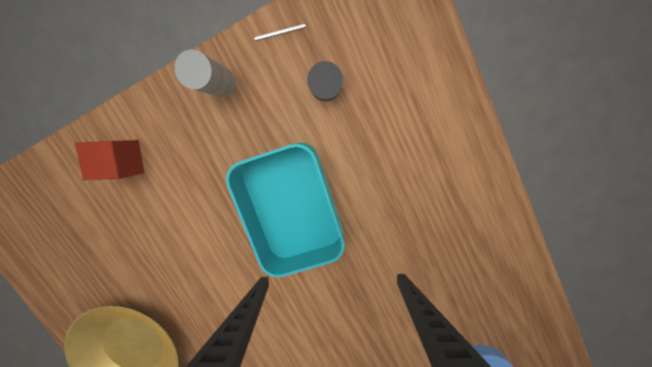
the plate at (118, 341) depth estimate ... 36.9 cm.
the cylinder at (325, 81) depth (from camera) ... 27.3 cm.
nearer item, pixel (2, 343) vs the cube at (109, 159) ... The cube at (109, 159).
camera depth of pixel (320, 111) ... 30.3 cm.
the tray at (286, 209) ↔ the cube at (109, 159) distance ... 19.8 cm.
